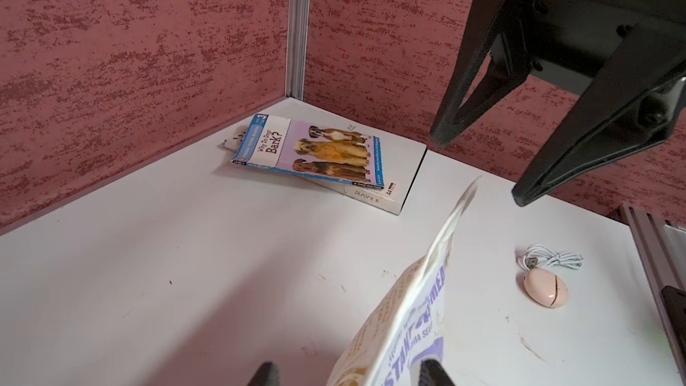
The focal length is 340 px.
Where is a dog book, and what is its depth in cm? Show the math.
Pixel: (284, 145)
Opposite edges: (243, 137), (381, 163)
Apparent size = √((381 - 243)² + (163 - 137)²) = 140 px
True size ≈ 22.8 cm
Distance = focal length × true size / apparent size = 340 × 22.8 / 140 = 55.4 cm
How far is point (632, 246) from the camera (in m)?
0.543
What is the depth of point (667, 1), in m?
0.128
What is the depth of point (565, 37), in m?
0.172
